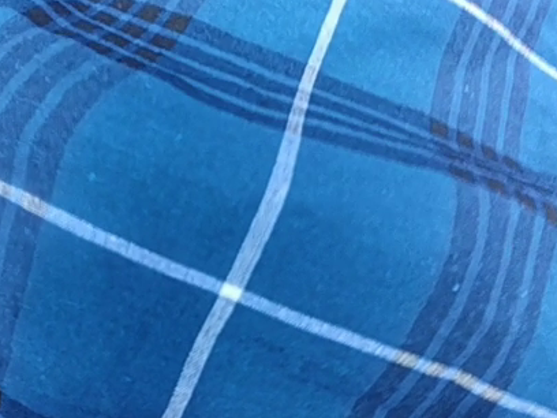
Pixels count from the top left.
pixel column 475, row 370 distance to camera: 3.9 inches
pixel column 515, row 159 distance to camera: 4.9 inches
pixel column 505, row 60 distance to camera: 5.4 inches
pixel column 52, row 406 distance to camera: 3.4 inches
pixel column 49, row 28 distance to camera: 4.5 inches
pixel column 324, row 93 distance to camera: 4.8 inches
